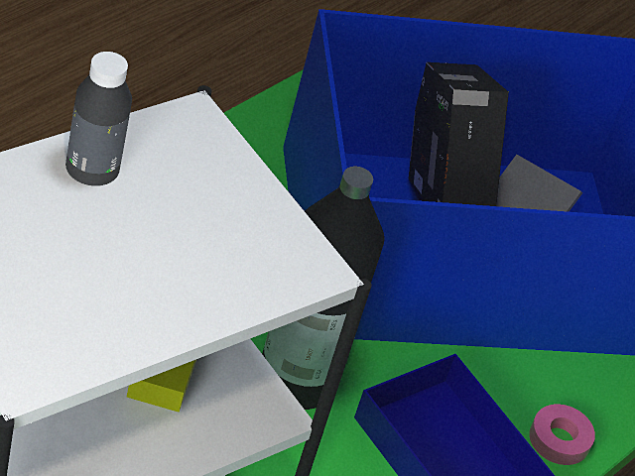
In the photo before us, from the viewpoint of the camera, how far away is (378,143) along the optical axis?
7.736ft

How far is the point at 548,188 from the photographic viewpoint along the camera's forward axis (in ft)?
7.50

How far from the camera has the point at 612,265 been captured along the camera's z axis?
2113 millimetres

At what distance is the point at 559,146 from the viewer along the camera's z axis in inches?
94.15

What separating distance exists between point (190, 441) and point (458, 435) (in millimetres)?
438

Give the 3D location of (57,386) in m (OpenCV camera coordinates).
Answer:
(-0.202, 0.115, 1.509)

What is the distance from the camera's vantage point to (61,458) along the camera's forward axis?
5.605ft

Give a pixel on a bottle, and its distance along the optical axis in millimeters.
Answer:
[99,122], 1612 millimeters

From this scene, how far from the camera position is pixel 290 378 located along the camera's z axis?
2.05 metres

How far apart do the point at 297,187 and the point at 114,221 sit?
63.1 cm

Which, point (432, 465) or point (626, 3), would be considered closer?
point (432, 465)

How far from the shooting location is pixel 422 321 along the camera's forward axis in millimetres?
2153

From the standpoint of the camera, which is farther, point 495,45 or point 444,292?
point 495,45

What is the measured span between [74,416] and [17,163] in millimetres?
241

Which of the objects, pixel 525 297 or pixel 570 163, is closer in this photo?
pixel 525 297

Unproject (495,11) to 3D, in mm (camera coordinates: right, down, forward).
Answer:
(331, -421, 3606)

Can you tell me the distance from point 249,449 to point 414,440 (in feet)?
1.19

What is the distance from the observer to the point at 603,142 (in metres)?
2.39
